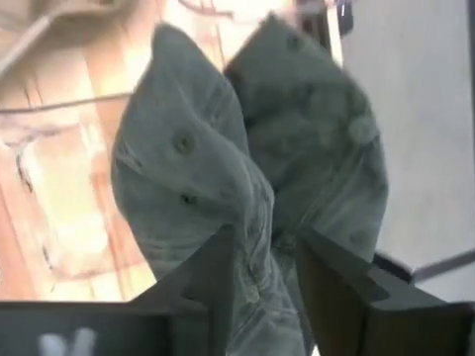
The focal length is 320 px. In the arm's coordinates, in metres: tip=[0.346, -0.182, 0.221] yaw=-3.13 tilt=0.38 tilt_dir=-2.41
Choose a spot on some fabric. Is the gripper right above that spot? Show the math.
Fabric: at (201, 182)
Spot straight below the gripper: (256, 228)
Offset right in the image ≈ -0.018 m
Offset up in the image ≈ 0.016 m
Image right, in the arm's axes = (cos(yaw), sin(yaw)) = (cos(-3.13), sin(-3.13)) = (-1.000, -0.012)
Image up, in the arm's axes = (-sin(yaw), cos(yaw)) = (0.012, -1.000)
Move = offset right × image right + offset up × image up = -0.018 × (-1.000, -0.012) + 0.016 × (0.012, -1.000) = (0.018, -0.016) m
Goal = tip + move = (0.346, -0.182) + (0.018, -0.016) = (0.364, -0.198) m
Length of the move = √(0.018² + (-0.016)²) = 0.024 m
Lined up (within 0.02 m)? 0.024 ≥ 0.02, so no
